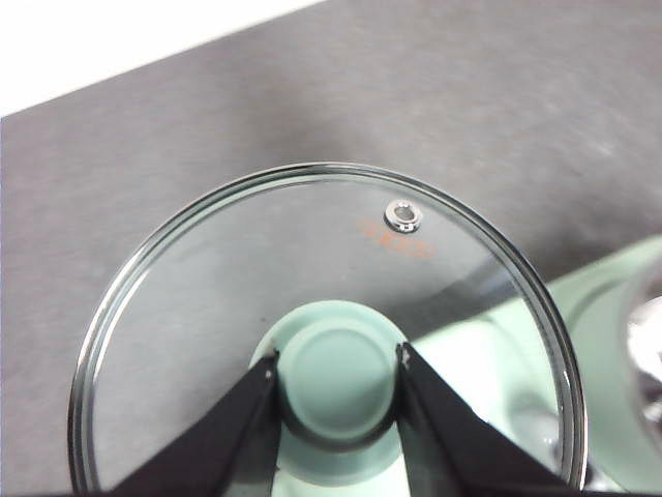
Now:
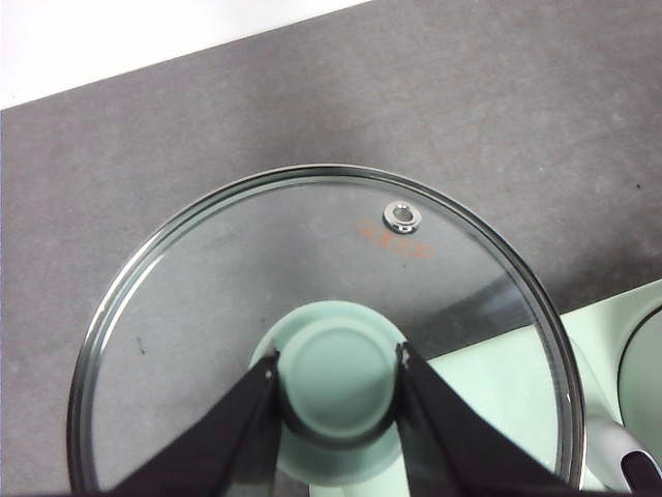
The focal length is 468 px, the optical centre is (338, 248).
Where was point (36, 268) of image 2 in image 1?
out of view
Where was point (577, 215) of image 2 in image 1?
[518, 207]
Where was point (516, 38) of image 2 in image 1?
[449, 36]
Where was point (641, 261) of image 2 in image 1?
[583, 247]
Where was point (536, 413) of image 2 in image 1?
hidden
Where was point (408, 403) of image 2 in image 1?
on the gripper
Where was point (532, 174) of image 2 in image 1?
[471, 169]
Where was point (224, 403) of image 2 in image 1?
on the gripper
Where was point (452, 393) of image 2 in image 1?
on the gripper
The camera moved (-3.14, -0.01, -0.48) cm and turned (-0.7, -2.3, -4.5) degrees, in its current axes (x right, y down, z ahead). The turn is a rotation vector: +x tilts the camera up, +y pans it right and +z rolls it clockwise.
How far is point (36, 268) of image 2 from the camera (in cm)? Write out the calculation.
In image 1: out of view, so can't triangulate
Depth ≈ 41.4 cm
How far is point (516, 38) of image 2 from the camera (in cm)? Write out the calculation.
In image 1: (449, 36)
Lens distortion: small
Without the rotation = (449, 36) rotated by (0.7, 2.3, 4.5) degrees = (487, 37)
Shift in x = 487 − 516 = -29 px
Pixels from centre = 487 − 338 = 149 px
Depth = (focal length × move right − pixels from centre × move ahead) ÷ shift = (468 × (-3.14) − 149 × (-0.48)) ÷ (-29) = (-1469.52 − (-71.52)) ÷ (-29) = -1398 ÷ (-29) = 48.2 cm
